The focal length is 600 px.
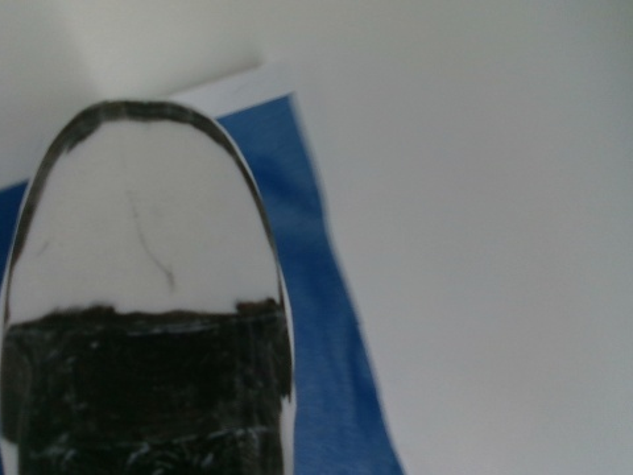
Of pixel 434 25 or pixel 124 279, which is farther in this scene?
pixel 434 25

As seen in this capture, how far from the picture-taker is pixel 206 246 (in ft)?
0.41

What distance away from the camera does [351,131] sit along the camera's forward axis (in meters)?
0.17

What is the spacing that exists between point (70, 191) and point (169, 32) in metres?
0.05

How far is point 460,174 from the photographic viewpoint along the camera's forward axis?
18.2 cm

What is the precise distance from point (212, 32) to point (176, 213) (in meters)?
0.05

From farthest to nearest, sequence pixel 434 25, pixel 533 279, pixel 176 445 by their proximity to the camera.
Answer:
pixel 533 279 → pixel 434 25 → pixel 176 445

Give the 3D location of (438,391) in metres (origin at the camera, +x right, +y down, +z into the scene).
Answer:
(0.041, 0.052, 0.203)

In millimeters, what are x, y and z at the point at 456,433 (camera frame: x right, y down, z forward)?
(49, 68, 210)

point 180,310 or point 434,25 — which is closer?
point 180,310

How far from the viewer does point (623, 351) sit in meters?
0.22

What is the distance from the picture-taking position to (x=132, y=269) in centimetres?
11.1

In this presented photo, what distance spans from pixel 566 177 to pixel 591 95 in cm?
2.5

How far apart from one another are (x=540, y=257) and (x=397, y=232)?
0.05m

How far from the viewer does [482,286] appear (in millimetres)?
195

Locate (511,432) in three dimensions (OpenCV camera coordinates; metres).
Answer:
(0.069, 0.069, 0.215)

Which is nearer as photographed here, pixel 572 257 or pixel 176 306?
pixel 176 306

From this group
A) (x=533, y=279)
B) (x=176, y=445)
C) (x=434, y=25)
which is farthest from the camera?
(x=533, y=279)

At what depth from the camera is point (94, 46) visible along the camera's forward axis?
0.15 m

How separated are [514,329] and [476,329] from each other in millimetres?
14

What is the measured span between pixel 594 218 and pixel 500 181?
0.04m

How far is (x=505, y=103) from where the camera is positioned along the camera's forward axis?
0.18 meters

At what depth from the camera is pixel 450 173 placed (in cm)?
18.1
